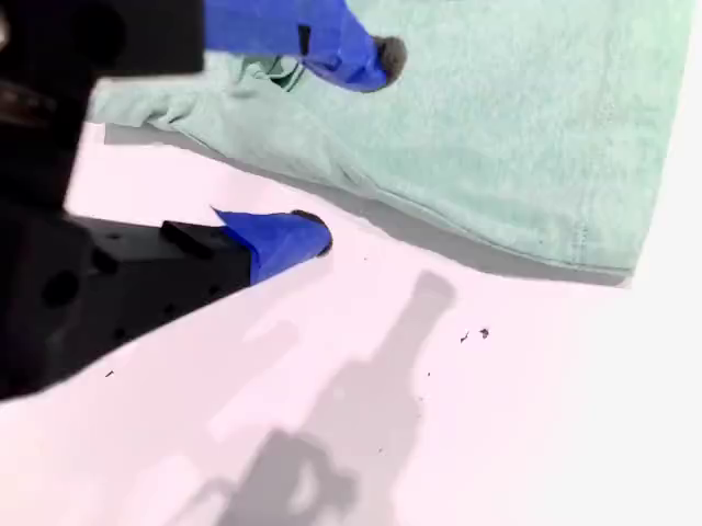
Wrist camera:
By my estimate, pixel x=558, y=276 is 0.148 metres from the camera.
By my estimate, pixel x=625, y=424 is 0.127 metres from the camera.
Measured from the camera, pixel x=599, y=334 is 0.137 metres away.
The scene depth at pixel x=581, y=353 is 0.137 metres.
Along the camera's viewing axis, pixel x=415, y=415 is 0.152 metres out.
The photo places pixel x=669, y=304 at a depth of 0.132 metres.
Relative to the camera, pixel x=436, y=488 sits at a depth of 0.142 metres.
